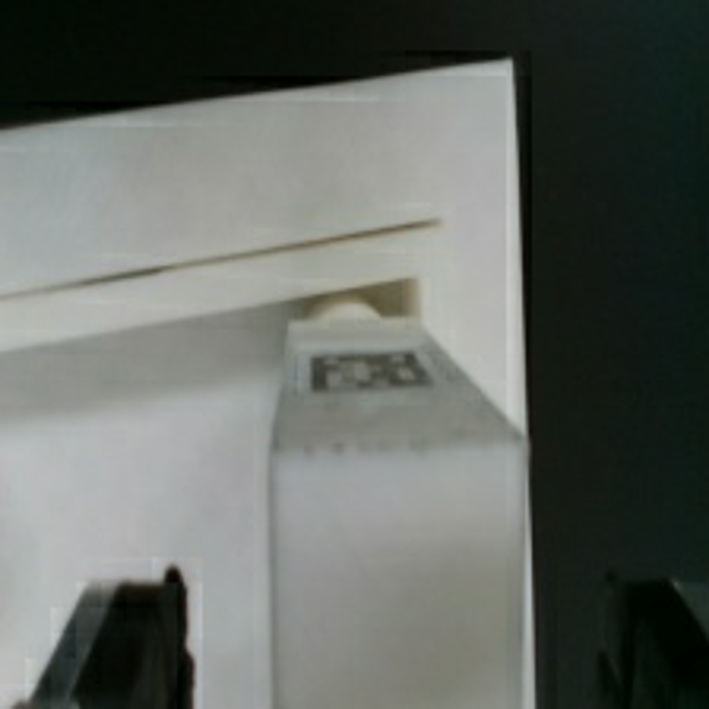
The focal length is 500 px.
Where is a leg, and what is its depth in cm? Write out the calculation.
Pixel: (387, 476)
Edge pixels: (273, 511), (527, 511)
Apparent size = 527 - 273 = 254 px
Real size ≈ 3.2 cm
Depth = focal length × real size / apparent size = 500 × 3.2 / 254 = 6.3 cm
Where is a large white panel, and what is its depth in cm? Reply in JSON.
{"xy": [144, 413], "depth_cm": 14.0}
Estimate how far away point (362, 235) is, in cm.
11.8
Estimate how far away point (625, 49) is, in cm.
15.2
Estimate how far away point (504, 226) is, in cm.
12.3
